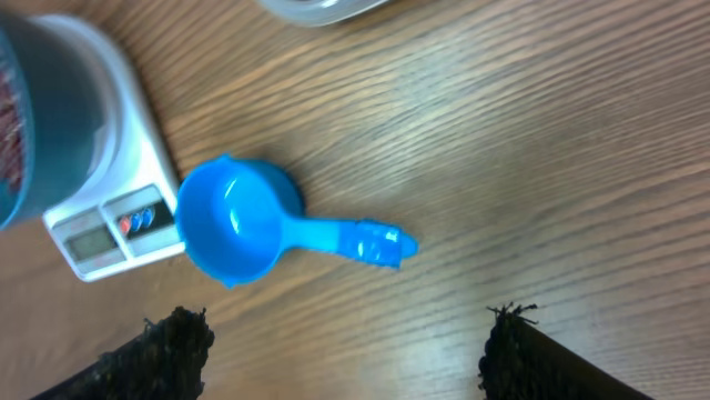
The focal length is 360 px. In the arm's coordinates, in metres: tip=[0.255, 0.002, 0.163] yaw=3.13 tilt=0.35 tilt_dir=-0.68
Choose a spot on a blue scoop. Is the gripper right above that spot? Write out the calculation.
Blue scoop: at (242, 222)
Spot straight below the gripper: (420, 199)
Error right in the picture ≈ -0.140 m
Error up in the picture ≈ -0.028 m
Picture right, in the arm's axes = (cos(yaw), sin(yaw)) = (cos(3.13), sin(3.13)) = (-1.000, 0.012)
Picture up, in the arm's axes = (-sin(yaw), cos(yaw)) = (-0.012, -1.000)
Move = error right * picture right + error up * picture up = -0.140 * (-1.000, 0.012) + (-0.028) * (-0.012, -1.000) = (0.140, 0.026) m
Goal = tip + move = (0.255, 0.002) + (0.140, 0.026) = (0.395, 0.028) m
Distance to move = sqrt(0.140^2 + 0.026^2) = 0.142 m
Lined up (within 0.02 m)? 0.142 >= 0.02, so no
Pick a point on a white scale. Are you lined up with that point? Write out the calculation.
White scale: at (112, 229)
Spot straight below the gripper: (420, 199)
Error right in the picture ≈ -0.270 m
Error up in the picture ≈ -0.043 m
Picture right, in the arm's axes = (cos(yaw), sin(yaw)) = (cos(3.13), sin(3.13)) = (-1.000, 0.012)
Picture up, in the arm's axes = (-sin(yaw), cos(yaw)) = (-0.012, -1.000)
Move = error right * picture right + error up * picture up = -0.270 * (-1.000, 0.012) + (-0.043) * (-0.012, -1.000) = (0.271, 0.040) m
Goal = tip + move = (0.255, 0.002) + (0.271, 0.040) = (0.526, 0.042) m
Distance to move = sqrt(0.271^2 + 0.040^2) = 0.274 m
Lined up (within 0.02 m)? 0.274 >= 0.02, so no
